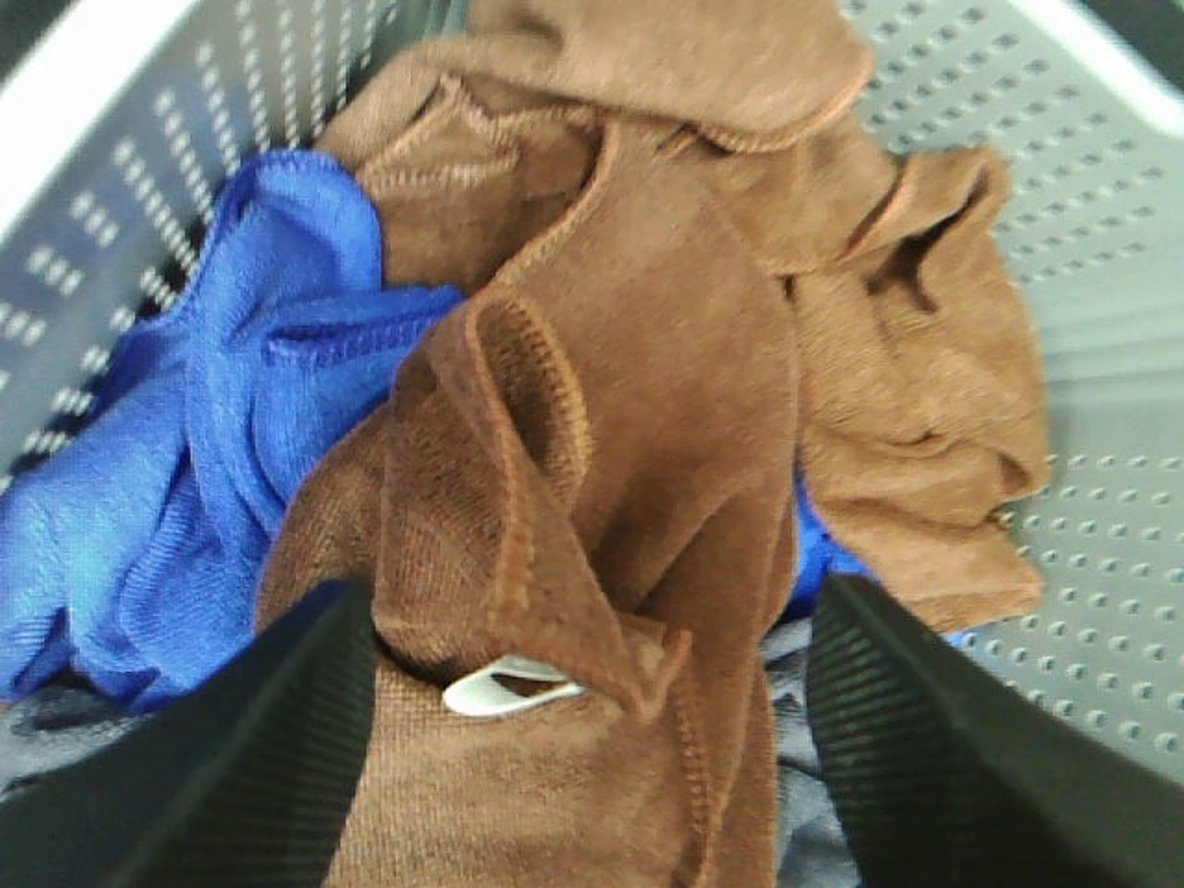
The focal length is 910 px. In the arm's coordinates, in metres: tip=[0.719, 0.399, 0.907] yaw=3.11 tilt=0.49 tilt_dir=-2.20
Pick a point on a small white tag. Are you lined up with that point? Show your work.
Small white tag: pixel (474, 694)
Going straight down, the gripper lands at: (581, 638)
Gap right in the picture ≈ -0.006 m
Gap up in the picture ≈ -0.018 m
Picture right, in the arm's axes = (cos(yaw), sin(yaw)) = (cos(3.11), sin(3.11)) = (-1.000, 0.032)
Picture up, in the arm's axes = (-sin(yaw), cos(yaw)) = (-0.032, -1.000)
Move = gap right × picture right + gap up × picture up = -0.006 × (-1.000, 0.032) + (-0.018) × (-0.032, -1.000) = (0.007, 0.018) m
New position = tip + move = (0.719, 0.399) + (0.007, 0.018) = (0.726, 0.417) m
Distance to move = √(0.007² + 0.018²) = 0.019 m
Lined up (within 0.02 m)? 0.019 < 0.02, so yes
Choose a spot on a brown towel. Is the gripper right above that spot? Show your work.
Brown towel: pixel (626, 504)
Going straight down, the gripper lands at: (581, 638)
Gap right in the picture ≈ 0.037 m
Gap up in the picture ≈ 0.012 m
Picture right, in the arm's axes = (cos(yaw), sin(yaw)) = (cos(3.11), sin(3.11)) = (-1.000, 0.032)
Picture up, in the arm's axes = (-sin(yaw), cos(yaw)) = (-0.032, -1.000)
Move = gap right × picture right + gap up × picture up = 0.037 × (-1.000, 0.032) + 0.012 × (-0.032, -1.000) = (-0.037, -0.011) m
New position = tip + move = (0.719, 0.399) + (-0.037, -0.011) = (0.682, 0.388) m
Distance to move = √((-0.037)² + (-0.011)²) = 0.039 m
Lined up (within 0.02 m)? 0.039 ≥ 0.02, so no
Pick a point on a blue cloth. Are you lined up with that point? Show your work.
Blue cloth: pixel (137, 537)
Going straight down, the gripper lands at: (581, 638)
Gap right in the picture ≈ -0.068 m
Gap up in the picture ≈ 0.005 m
Picture right, in the arm's axes = (cos(yaw), sin(yaw)) = (cos(3.11), sin(3.11)) = (-1.000, 0.032)
Picture up, in the arm's axes = (-sin(yaw), cos(yaw)) = (-0.032, -1.000)
Move = gap right × picture right + gap up × picture up = -0.068 × (-1.000, 0.032) + 0.005 × (-0.032, -1.000) = (0.068, -0.007) m
New position = tip + move = (0.719, 0.399) + (0.068, -0.007) = (0.787, 0.392) m
Distance to move = √(0.068² + (-0.007)²) = 0.068 m
Lined up (within 0.02 m)? 0.068 ≥ 0.02, so no
